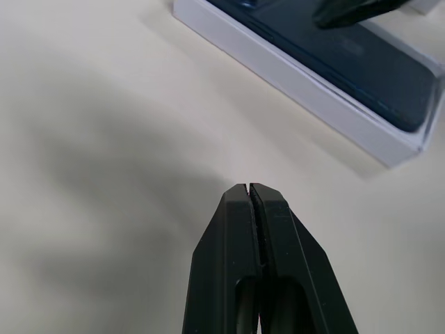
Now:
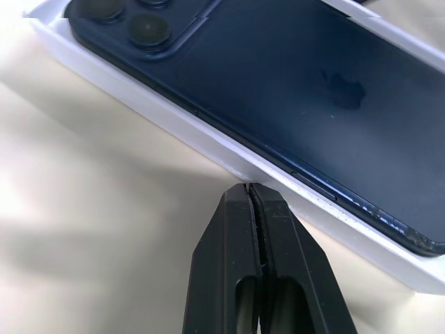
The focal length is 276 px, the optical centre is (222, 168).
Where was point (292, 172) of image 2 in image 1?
[325, 75]
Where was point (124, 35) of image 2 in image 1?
out of view
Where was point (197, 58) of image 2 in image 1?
[278, 14]
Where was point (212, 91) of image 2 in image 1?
[285, 29]
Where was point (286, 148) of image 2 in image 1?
[323, 63]
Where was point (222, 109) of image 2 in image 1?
[290, 38]
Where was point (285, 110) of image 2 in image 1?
[324, 48]
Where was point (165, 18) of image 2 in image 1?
out of view
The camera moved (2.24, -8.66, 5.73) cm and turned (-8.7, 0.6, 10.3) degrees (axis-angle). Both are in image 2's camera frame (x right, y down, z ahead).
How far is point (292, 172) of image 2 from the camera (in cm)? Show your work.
In image 1: (325, 75)
Lens distortion: small
Corrected for the turn = (325, 75) rotated by (8.7, -0.6, -10.3) degrees = (306, 8)
Disparity in y = 8 - 172 = -164 px
Pixels from centre = 8 - 168 = -160 px
Depth = (focal length * move down - pixels from centre * move ahead) / disparity = (276 * (-8.66) - (-160) * 5.73) / (-164) = (-2390.16 - (-916.8)) / (-164) = -1473.36 / (-164) = 9.0 cm
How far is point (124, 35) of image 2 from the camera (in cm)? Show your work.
In image 1: out of view, so can't triangulate
Estimated depth ~ 9.5 cm
